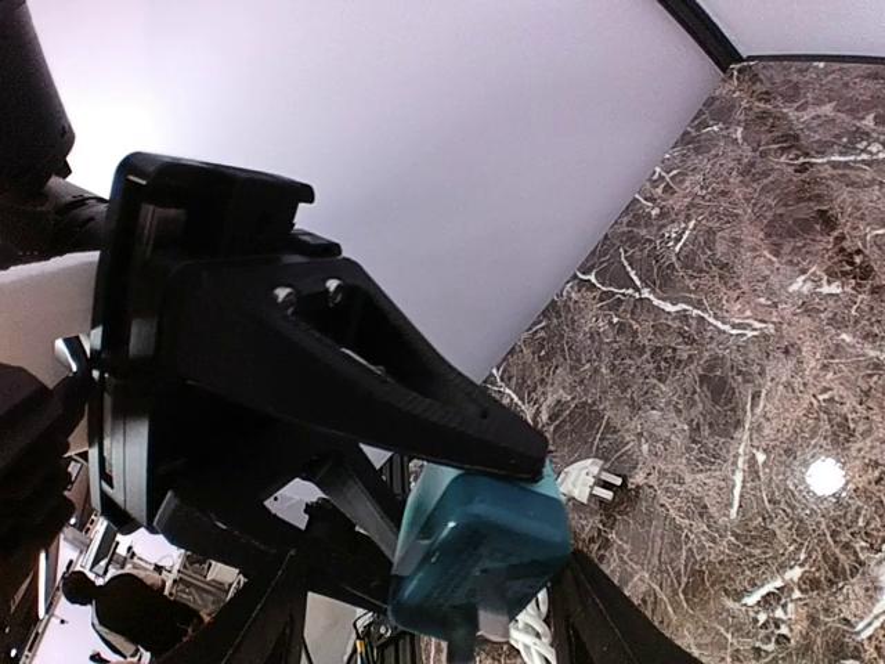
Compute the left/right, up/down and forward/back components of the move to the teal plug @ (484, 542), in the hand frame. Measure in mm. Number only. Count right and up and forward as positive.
(10, 18, -5)
